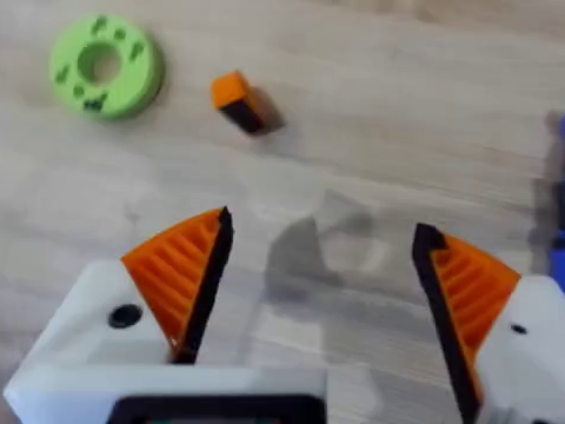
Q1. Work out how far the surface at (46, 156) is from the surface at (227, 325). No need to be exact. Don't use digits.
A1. Eight inches

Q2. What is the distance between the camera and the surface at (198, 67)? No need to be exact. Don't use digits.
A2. Fourteen inches

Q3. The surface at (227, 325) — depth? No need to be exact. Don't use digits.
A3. Fourteen inches

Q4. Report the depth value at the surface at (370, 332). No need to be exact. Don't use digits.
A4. Thirteen inches

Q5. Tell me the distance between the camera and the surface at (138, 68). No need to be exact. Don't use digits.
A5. Fourteen inches

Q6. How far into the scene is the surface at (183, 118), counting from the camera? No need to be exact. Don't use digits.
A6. Fourteen inches

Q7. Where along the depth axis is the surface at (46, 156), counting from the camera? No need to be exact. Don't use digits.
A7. Fifteen inches

